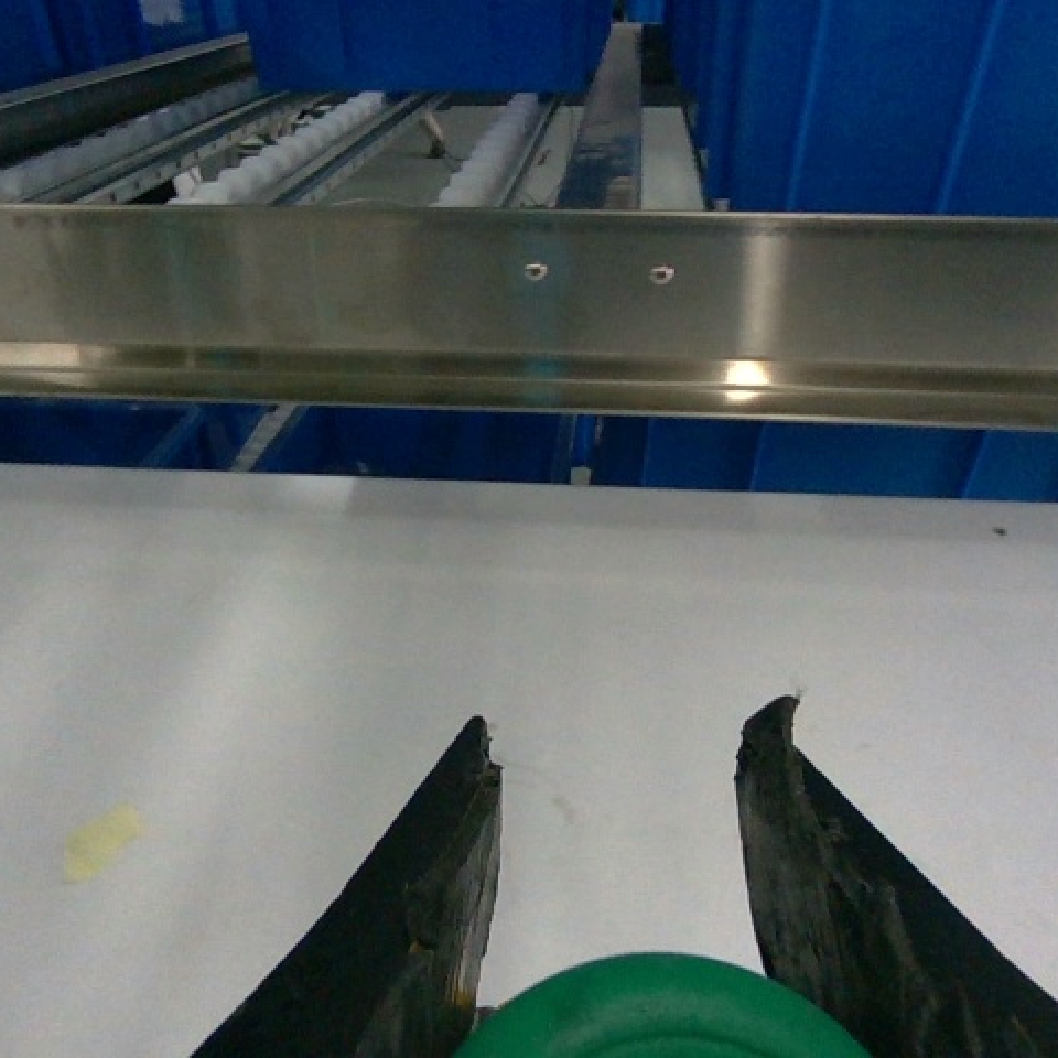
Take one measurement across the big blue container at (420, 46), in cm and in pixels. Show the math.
Actual size ≈ 32.9 cm
Opposite edges: (252, 46), (600, 46)
Apparent size = 600 − 252 = 348 px
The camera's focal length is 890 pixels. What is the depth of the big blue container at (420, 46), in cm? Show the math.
Distance = focal length × actual size ÷ apparent size = 890 × 32.9 ÷ 348 = 84.1 cm
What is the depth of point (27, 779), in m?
0.39
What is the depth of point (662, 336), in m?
0.41
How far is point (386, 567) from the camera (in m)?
0.48
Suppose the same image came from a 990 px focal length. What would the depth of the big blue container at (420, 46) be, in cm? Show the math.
Distance = focal length × actual size ÷ apparent size = 990 × 32.9 ÷ 348 = 93.6 cm
